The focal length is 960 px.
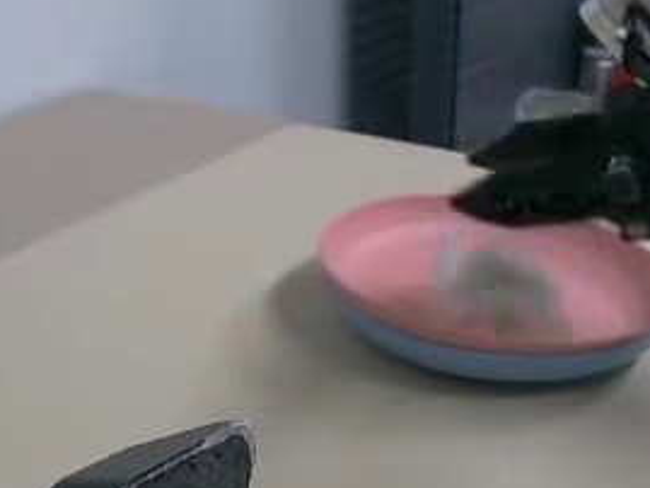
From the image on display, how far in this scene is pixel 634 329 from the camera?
47.4 cm

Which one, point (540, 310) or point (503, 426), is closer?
point (503, 426)

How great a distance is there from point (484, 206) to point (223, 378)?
14.3 cm

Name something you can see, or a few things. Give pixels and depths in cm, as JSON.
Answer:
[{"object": "light blue plate", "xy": [450, 351], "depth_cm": 42.7}, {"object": "salmon pink round shallow plate", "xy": [496, 271], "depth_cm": 53.5}]

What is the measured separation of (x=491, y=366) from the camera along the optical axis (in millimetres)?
424

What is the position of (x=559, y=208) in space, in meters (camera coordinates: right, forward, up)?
(0.103, 0.420, 0.016)

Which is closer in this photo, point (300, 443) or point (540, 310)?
point (300, 443)

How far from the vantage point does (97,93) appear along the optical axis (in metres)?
0.92

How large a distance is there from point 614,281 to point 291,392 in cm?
20.0

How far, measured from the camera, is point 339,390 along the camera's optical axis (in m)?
0.43

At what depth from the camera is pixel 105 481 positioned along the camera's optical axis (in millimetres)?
79

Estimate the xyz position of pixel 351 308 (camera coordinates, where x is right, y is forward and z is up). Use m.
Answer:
(0.013, 0.455, -0.030)

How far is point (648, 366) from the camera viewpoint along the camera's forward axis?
1.489 ft

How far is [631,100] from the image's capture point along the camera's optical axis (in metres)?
0.39

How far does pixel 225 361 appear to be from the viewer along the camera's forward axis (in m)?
0.46

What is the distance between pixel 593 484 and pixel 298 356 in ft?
0.52

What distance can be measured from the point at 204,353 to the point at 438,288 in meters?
0.13

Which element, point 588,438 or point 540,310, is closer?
point 588,438
